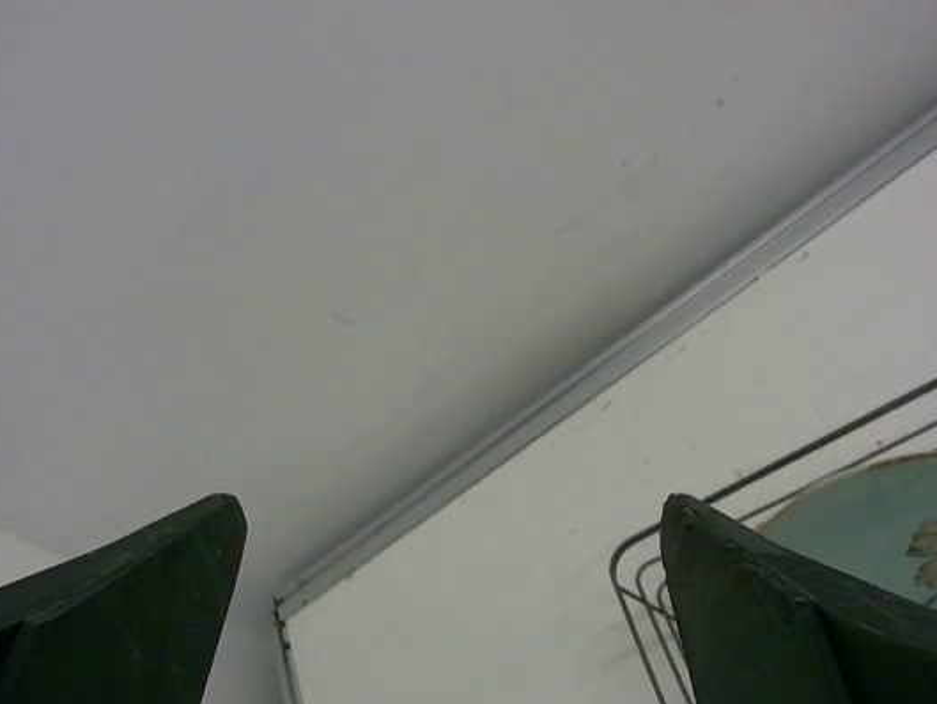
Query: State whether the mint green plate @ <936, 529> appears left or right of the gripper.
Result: The answer is right.
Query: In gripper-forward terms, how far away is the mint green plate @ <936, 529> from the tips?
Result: Something like 11.7 cm.
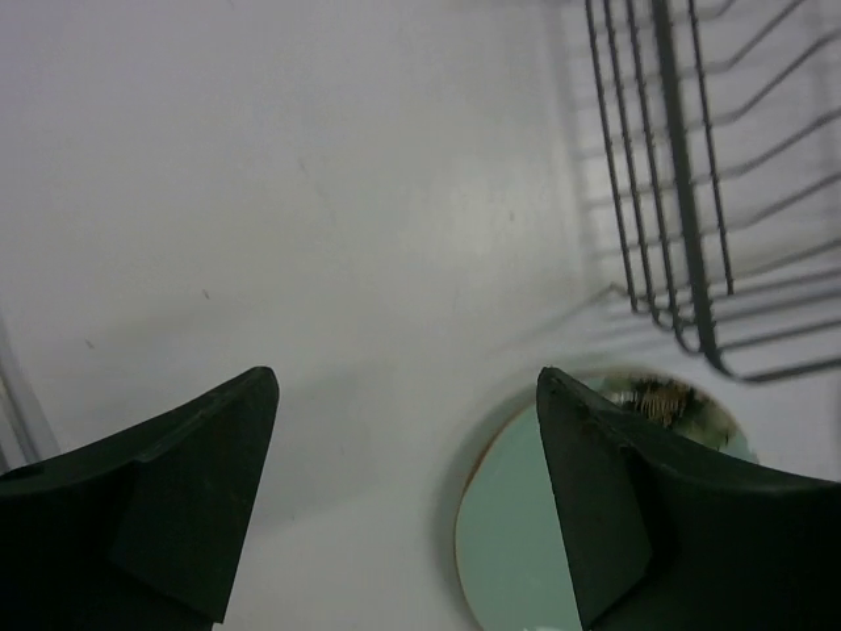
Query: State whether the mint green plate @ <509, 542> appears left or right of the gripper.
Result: The answer is right.
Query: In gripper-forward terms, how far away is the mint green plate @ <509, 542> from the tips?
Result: Something like 1.2 cm.
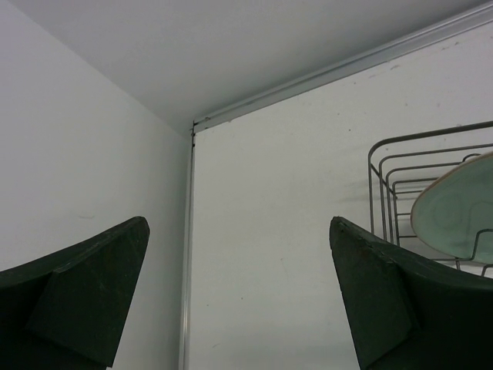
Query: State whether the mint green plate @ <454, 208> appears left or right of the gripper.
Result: The answer is right.
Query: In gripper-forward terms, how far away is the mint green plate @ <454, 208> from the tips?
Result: Something like 8.0 cm.
